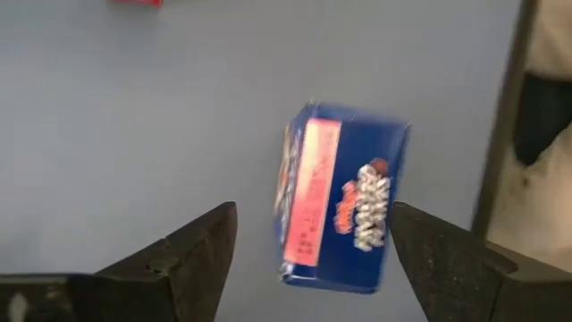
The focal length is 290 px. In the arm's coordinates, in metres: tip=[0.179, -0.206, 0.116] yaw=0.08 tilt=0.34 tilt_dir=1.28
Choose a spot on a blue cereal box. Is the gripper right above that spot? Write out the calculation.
Blue cereal box: at (344, 197)
Where the gripper would land: (314, 213)
Offset right in the image ≈ 0.012 m
Offset up in the image ≈ 0.006 m
Image right, in the arm's axes = (cos(yaw), sin(yaw)) = (cos(0.08), sin(0.08)) = (0.997, 0.080)
Image up, in the arm's axes = (-sin(yaw), cos(yaw)) = (-0.080, 0.997)
Move = offset right * image right + offset up * image up = 0.012 * (0.997, 0.080) + 0.006 * (-0.080, 0.997) = (0.011, 0.007) m
Target = tip + move = (0.179, -0.206) + (0.011, 0.007) = (0.190, -0.199) m
Distance to move = sqrt(0.011^2 + 0.007^2) = 0.013 m
Lined up (within 0.02 m)? 0.013 < 0.02, so yes
